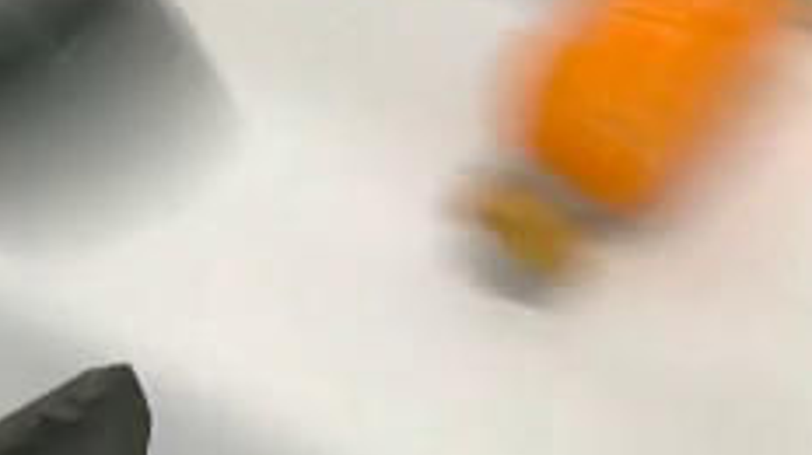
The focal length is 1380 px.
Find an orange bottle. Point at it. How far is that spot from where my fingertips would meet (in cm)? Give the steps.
Where the fingertips would meet: pixel (551, 401), depth ≈ 14.9 cm
Orange bottle: pixel (649, 54), depth ≈ 39.8 cm
Ahead = object depth - fingertip depth = 39.8 - 14.9 = 24.9 cm
Right of the fingertips ≈ 2.5 cm
Down from the fingertips ≈ -6.1 cm
Straight-line distance = √(ahead² + right² + down²) = √(24.9² + 2.5² + (-6.1)²) = 25.8 cm
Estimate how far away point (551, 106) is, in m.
0.40
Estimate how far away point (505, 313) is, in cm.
43.1
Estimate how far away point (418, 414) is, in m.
0.42
